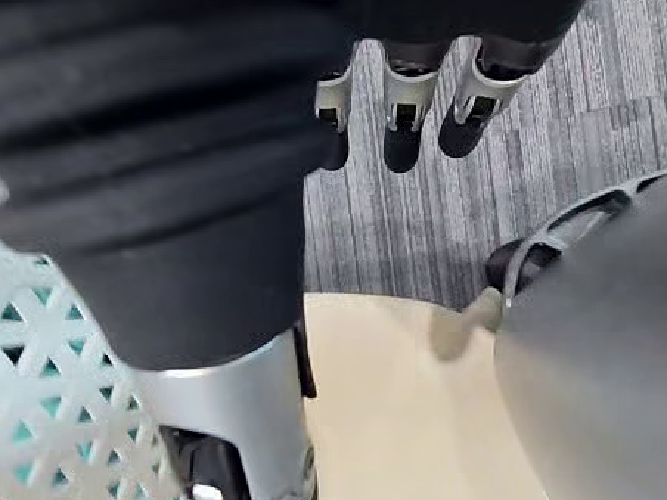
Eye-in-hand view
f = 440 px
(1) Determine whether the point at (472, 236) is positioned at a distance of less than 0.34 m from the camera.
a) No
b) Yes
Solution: a
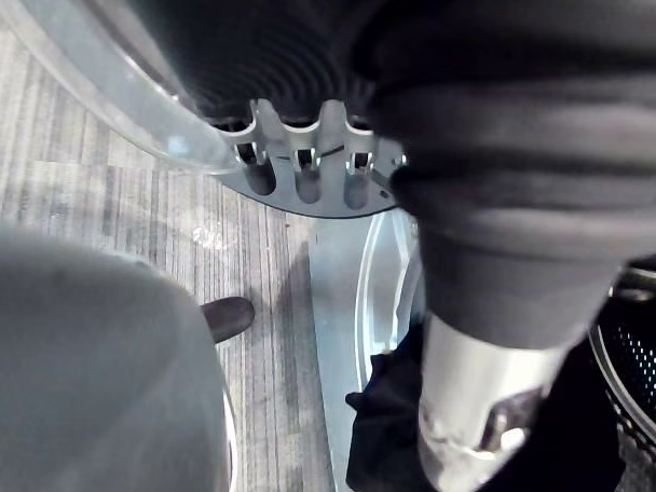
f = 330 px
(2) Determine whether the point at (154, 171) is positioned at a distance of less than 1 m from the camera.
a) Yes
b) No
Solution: a
